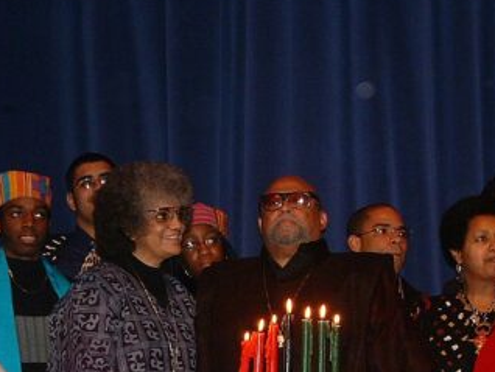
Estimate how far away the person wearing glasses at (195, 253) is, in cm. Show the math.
Opposite edges: (222, 209), (187, 287)
Actual span ≈ 32.6 cm
Span in pixels = √((222 − 187)² + (287 − 209)²) = 85 px
Focal length ≈ 1410 px
Depth = focal length × actual span ÷ span in pixels = 1410 × 32.6 ÷ 85 = 540.8 cm
